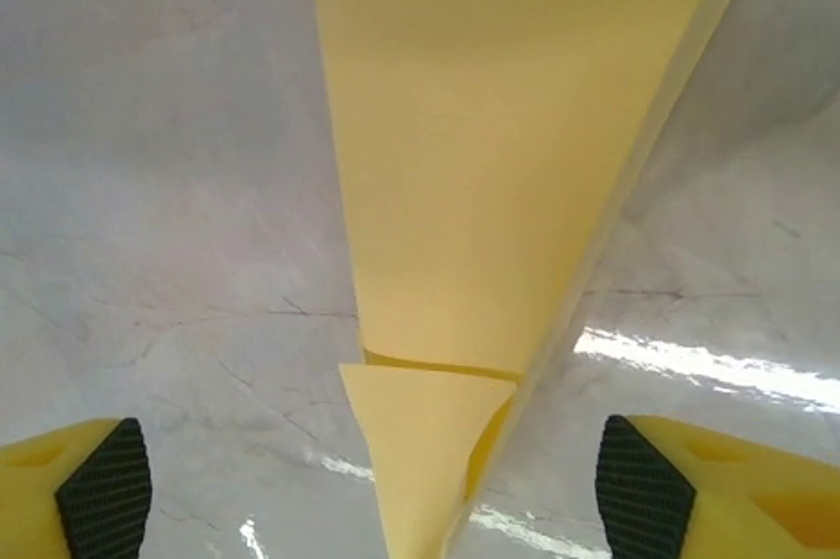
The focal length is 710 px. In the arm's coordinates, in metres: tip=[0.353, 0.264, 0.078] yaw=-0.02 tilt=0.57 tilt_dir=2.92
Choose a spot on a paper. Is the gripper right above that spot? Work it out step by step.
Paper: at (514, 36)
Where the gripper would land: (538, 266)
Gap right in the image ≈ -0.007 m
Gap up in the image ≈ 0.047 m
Image right, in the arm's axes = (cos(yaw), sin(yaw)) = (cos(-0.02), sin(-0.02)) = (1.000, -0.020)
Image up, in the arm's axes = (-sin(yaw), cos(yaw)) = (0.020, 1.000)
Move = gap right * image right + gap up * image up = -0.007 * (1.000, -0.020) + 0.047 * (0.020, 1.000) = (-0.006, 0.047) m
Goal = tip + move = (0.353, 0.264) + (-0.006, 0.047) = (0.347, 0.311) m
Distance to move = sqrt((-0.006)^2 + 0.047^2) = 0.047 m
Lined up (within 0.02 m)? 0.047 >= 0.02, so no
